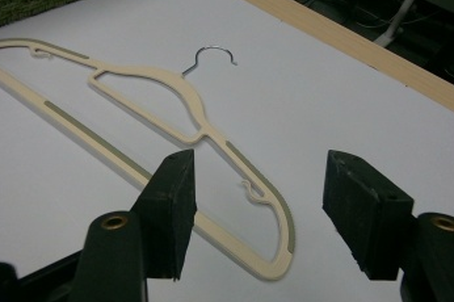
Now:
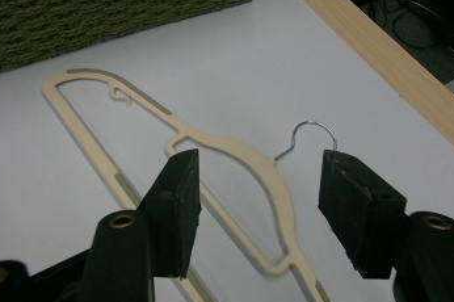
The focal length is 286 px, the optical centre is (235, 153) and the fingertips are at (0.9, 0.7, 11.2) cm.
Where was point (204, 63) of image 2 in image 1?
[113, 22]
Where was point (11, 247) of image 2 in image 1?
out of view
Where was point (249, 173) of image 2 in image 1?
[164, 88]
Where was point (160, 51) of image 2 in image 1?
[73, 20]
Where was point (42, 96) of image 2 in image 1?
out of view
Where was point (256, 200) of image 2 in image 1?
[170, 103]
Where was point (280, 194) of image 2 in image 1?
[190, 95]
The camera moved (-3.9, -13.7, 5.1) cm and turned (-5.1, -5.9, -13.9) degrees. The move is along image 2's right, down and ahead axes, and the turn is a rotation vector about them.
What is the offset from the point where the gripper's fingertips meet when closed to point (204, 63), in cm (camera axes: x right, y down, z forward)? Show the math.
Match in image 1: (113, 22)
Lens distortion: small
With the camera's turn undone = (113, 22) rotated by (5.1, 5.9, 13.9) degrees = (179, -28)
Parallax in y = -28 − 63 = -91 px
Pixels from centre = -28 − 153 = -181 px
Depth = (focal length × move down − pixels from centre × move ahead) ÷ parallax = (286 × (-13.7) − (-181) × 5.1) ÷ (-91) = (-3918.2 − (-923.1)) ÷ (-91) = -2995.1 ÷ (-91) = 32.9 cm
Right of the camera = (x − centre x) × depth ÷ focal length = (204 − 235) × 32.9 ÷ 286 = -3.6 cm
Down from the camera = (y − centre y) × depth ÷ focal length = (63 − 153) × 32.9 ÷ 286 = -10.4 cm
From the fingertips = (right, down, depth) − fingertips = (-3.6, -10.4, 32.9) − (0.9, 0.7, 11.2) = (-4.5, -11.1, 21.7) cm
Would closing now pinch that exact spot? no
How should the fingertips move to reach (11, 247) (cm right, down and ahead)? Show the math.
Match in image 1: out of view, so can't triangulate
Depth ≈ 21.8 cm
Right of the camera ≈ -17.3 cm
Down from the camera ≈ 7.3 cm
From the fingertips = (right, down, depth) − fingertips = (-17.3, 7.3, 21.8) − (0.9, 0.7, 11.2) = (-18.2, 6.6, 10.6) cm
Would closing now pinch that exact spot? no
